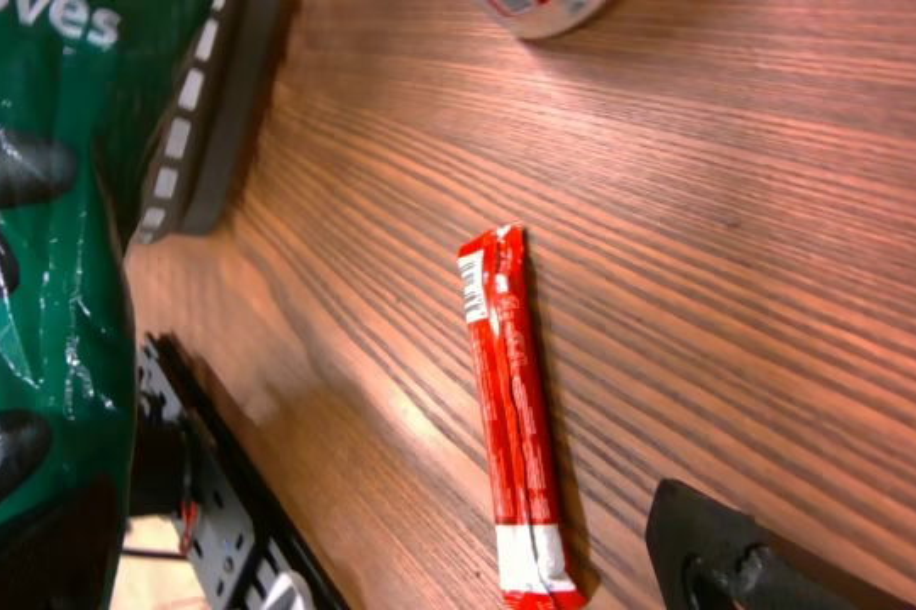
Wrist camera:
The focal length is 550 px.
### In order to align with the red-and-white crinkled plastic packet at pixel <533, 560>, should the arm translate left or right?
Confirmed: right.

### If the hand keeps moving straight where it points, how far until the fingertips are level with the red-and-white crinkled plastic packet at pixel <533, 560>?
Looks like 0.069 meters.

